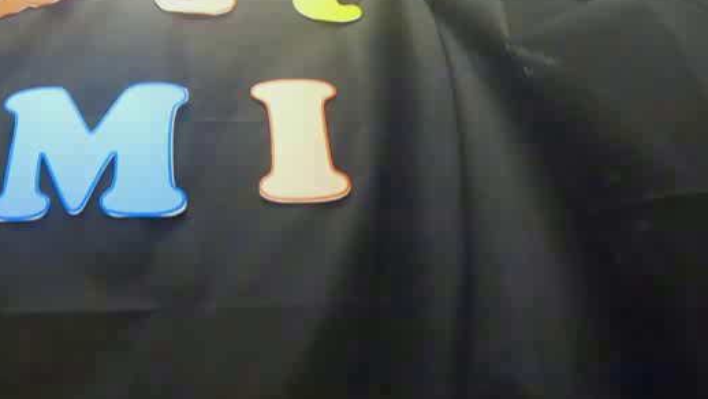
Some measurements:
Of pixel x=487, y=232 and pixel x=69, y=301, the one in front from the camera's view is pixel x=69, y=301.
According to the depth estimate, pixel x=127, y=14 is 80.4 centimeters from the camera.
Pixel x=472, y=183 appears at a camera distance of 83.9 centimeters.
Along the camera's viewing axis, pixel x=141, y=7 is 82.2 centimeters out.
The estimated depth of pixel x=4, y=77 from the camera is 66.4 centimeters.
